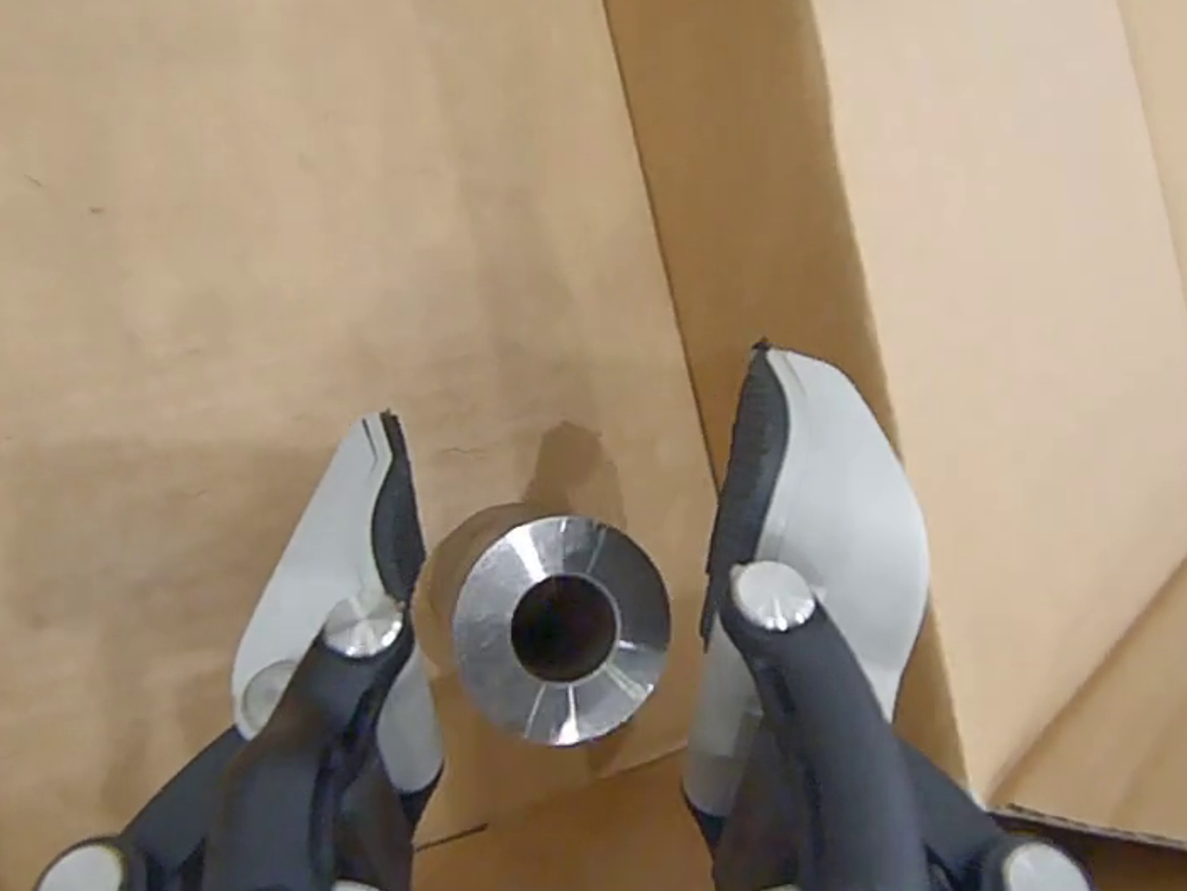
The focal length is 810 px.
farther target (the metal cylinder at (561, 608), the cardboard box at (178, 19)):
cardboard box
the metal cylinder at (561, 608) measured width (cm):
3.7
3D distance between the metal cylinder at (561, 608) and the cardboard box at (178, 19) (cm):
14.7
